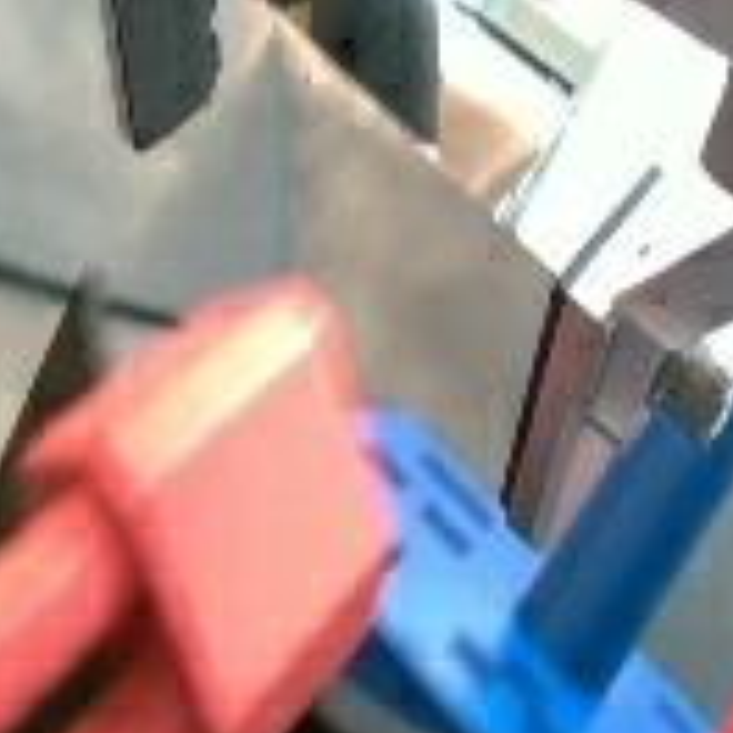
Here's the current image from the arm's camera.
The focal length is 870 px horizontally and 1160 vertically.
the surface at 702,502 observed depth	308 millimeters
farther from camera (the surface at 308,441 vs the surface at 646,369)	The surface at 308,441
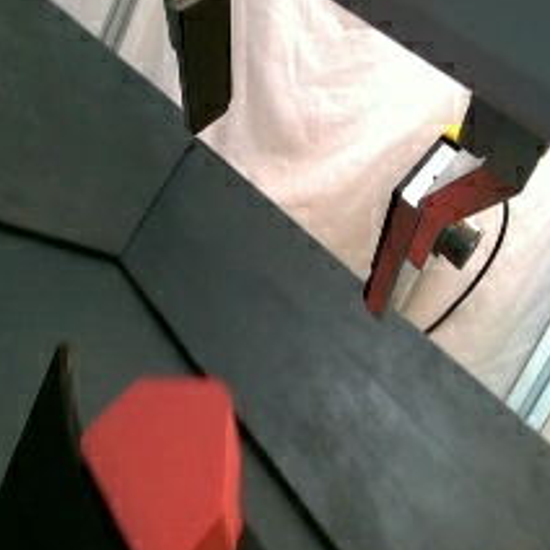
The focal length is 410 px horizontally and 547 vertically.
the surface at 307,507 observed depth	338 millimeters
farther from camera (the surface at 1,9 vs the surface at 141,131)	The surface at 141,131
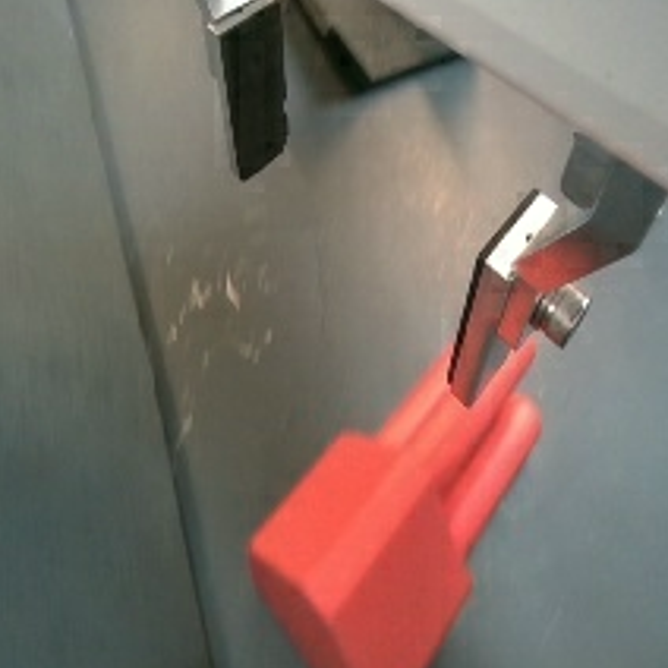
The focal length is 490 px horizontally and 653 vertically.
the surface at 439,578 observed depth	133 millimeters
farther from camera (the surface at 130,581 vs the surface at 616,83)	The surface at 130,581
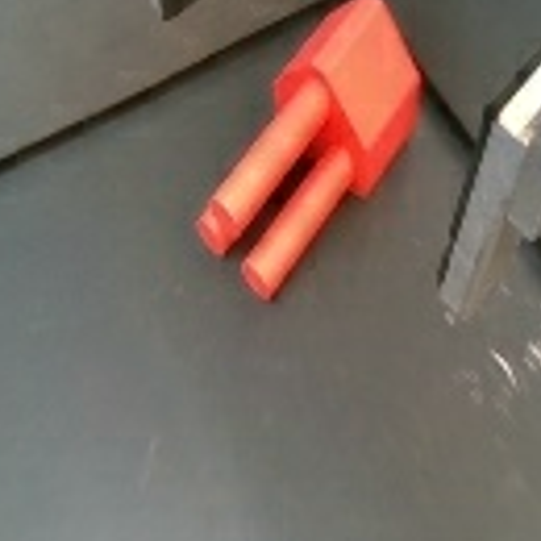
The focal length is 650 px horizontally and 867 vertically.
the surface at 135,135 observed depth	321 millimeters
